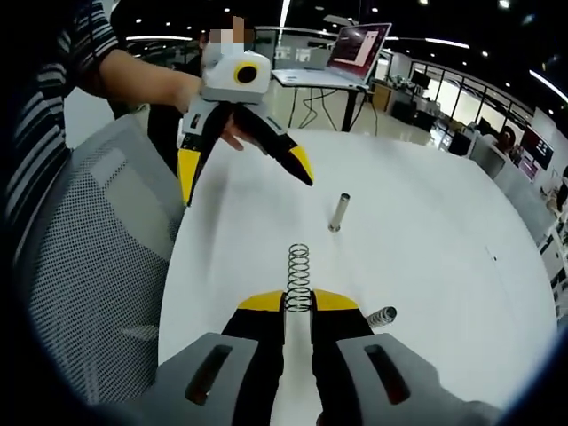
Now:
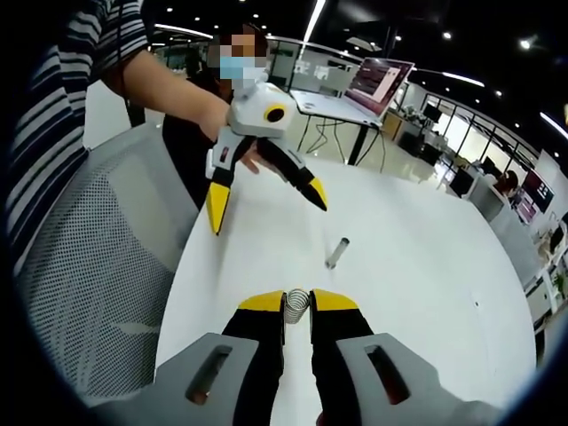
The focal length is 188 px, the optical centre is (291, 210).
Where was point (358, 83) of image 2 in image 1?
[339, 53]
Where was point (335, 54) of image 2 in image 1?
[314, 34]
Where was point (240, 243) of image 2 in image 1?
[233, 222]
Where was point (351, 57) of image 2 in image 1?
[330, 35]
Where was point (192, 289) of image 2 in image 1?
[186, 277]
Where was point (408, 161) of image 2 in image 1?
[403, 129]
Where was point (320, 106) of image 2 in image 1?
[303, 77]
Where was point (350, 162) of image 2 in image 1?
[341, 131]
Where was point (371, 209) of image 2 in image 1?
[370, 171]
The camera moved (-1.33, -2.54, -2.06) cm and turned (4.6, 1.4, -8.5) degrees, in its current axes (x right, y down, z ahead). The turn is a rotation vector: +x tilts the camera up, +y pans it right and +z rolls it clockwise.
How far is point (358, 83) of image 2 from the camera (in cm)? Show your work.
Same point in image 1: (339, 53)
Lens distortion: too large to triangulate
Estimated depth: about 60.5 cm
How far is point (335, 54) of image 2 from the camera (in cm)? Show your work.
Same point in image 1: (314, 34)
Lens distortion: too large to triangulate
Estimated depth: about 381.0 cm
